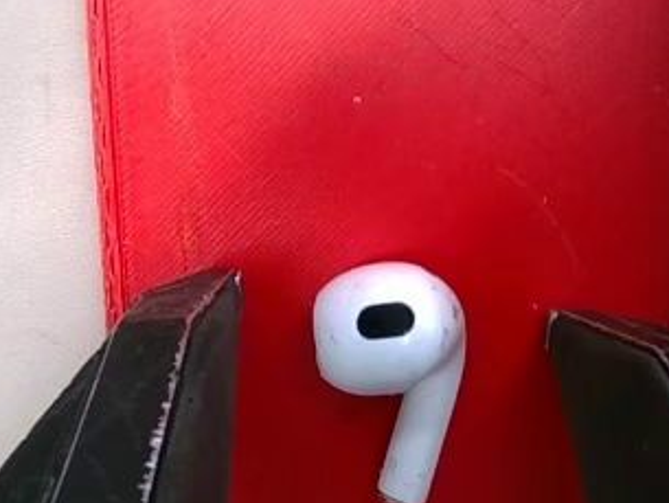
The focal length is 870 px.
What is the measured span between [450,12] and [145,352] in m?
0.056

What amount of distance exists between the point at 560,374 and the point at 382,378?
0.83 inches

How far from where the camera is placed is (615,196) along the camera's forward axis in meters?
0.108

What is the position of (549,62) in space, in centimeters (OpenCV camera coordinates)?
(2.6, -2.3, 10.6)

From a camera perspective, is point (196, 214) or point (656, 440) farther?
point (196, 214)

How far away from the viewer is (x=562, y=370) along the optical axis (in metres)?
0.101

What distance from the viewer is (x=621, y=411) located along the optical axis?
0.273ft

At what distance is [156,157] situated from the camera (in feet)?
0.343

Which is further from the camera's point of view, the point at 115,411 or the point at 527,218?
the point at 527,218

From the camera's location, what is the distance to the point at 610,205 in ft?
0.355

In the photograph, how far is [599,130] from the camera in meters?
0.107

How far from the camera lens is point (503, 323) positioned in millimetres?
108

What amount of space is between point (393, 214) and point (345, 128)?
12 mm

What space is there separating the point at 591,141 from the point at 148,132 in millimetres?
54

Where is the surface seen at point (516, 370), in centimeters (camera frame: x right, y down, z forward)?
(2.3, 1.5, 10.8)

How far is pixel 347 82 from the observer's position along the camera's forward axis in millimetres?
105

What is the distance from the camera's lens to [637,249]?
109 millimetres

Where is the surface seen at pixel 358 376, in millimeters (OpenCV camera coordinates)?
(3, 14, 99)

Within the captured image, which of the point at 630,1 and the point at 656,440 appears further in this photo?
the point at 630,1

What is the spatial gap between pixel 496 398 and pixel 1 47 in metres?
0.074
